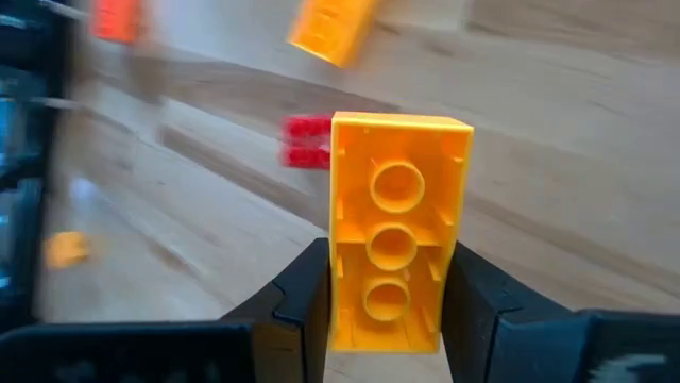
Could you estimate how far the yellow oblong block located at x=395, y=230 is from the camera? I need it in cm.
8.7 cm from the camera.
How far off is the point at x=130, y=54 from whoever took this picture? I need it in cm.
It's about 34.6 cm away.
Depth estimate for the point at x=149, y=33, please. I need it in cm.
Somewhere near 32.7 cm.
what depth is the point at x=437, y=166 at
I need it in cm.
That's 8.2 cm.
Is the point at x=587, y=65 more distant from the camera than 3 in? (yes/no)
yes
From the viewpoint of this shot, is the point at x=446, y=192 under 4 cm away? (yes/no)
no
